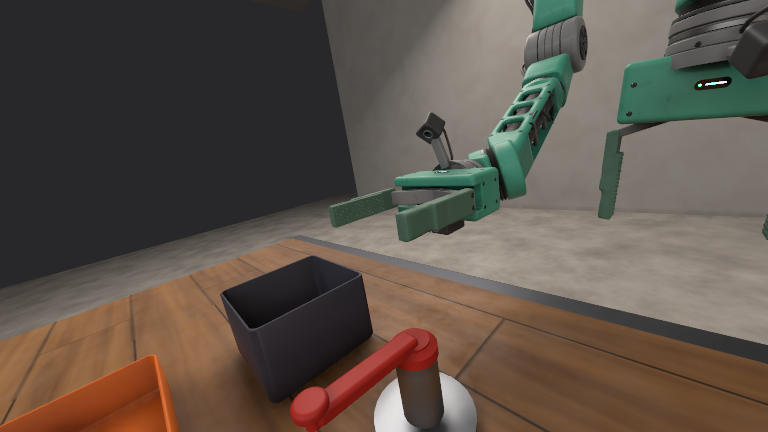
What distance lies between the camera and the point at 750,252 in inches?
71.05

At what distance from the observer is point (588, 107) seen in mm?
2863

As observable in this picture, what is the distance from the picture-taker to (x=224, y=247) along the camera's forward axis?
4.181 metres

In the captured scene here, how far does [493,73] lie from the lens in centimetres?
342.6

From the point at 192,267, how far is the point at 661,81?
13.961 ft

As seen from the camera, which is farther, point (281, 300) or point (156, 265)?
point (156, 265)

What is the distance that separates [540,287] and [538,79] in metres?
1.668

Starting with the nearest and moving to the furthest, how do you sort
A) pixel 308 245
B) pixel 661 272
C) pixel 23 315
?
1. pixel 308 245
2. pixel 661 272
3. pixel 23 315

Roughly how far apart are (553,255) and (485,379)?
2322mm

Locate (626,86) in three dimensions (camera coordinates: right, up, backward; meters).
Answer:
(0.222, 0.119, -0.250)

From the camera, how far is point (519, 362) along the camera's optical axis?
0.285 metres

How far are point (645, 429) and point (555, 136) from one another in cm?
359.6

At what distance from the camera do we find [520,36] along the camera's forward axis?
3116 mm

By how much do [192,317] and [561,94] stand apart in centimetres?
77.9

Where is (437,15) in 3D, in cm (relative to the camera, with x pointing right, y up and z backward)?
(73.0, 273.7, -372.5)

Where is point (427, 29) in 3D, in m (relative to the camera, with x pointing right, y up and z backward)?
(0.619, 2.653, -3.882)

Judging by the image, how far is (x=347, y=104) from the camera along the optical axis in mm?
5520

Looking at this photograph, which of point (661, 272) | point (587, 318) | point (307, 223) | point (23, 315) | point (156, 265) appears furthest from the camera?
point (307, 223)

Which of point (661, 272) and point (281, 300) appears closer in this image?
point (281, 300)

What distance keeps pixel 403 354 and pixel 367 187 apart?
5644 mm

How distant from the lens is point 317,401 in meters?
0.167

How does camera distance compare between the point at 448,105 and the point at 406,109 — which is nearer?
the point at 448,105

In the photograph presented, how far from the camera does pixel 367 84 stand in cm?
498.5
